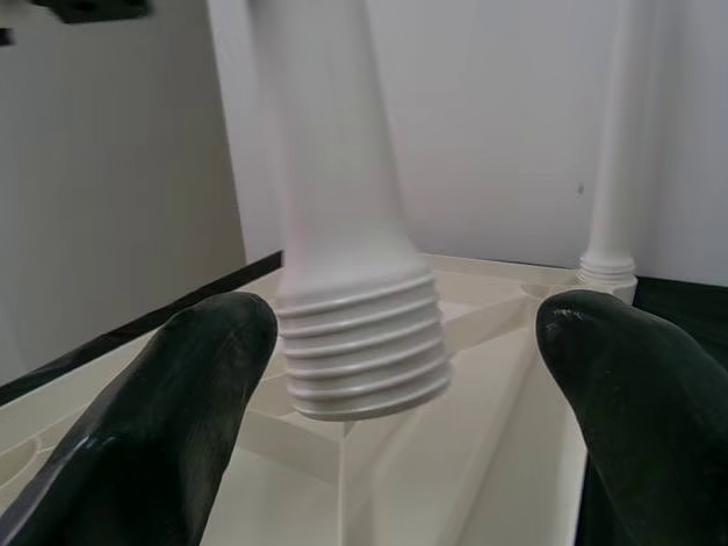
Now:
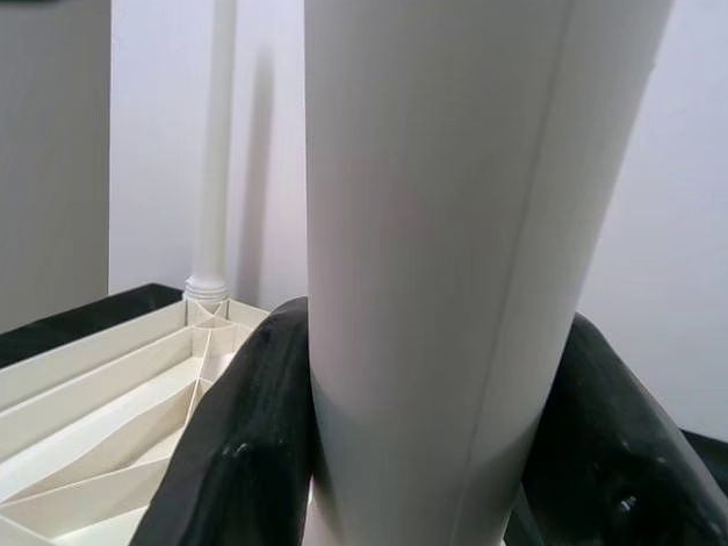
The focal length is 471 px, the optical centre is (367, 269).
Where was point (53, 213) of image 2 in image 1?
[189, 199]
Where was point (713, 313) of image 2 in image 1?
out of view
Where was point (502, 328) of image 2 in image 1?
out of view
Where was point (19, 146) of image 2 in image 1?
[153, 146]
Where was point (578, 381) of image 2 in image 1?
on the gripper
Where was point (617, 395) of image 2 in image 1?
on the gripper
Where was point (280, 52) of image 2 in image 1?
out of view
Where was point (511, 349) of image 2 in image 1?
out of view
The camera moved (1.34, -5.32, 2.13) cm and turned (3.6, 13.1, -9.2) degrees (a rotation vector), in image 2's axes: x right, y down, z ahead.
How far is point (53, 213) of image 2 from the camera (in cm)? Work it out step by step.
Match in image 1: (189, 199)
Lens distortion: small
Corrected for the turn = (189, 199) rotated by (-3.6, -13.1, 9.2) degrees = (68, 183)
Parallax in y = 183 − 213 = -30 px
Pixels from centre = 183 − 269 = -86 px
Depth = (focal length × move down − pixels from centre × move ahead) / parallax = (471 × (-5.32) − (-86) × 2.13) / (-30) = (-2505.72 − (-183.18)) / (-30) = -2322.54 / (-30) = 77.4 cm
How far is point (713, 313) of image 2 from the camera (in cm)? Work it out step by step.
Match in image 1: out of view, so can't triangulate
Depth ≈ 46.0 cm
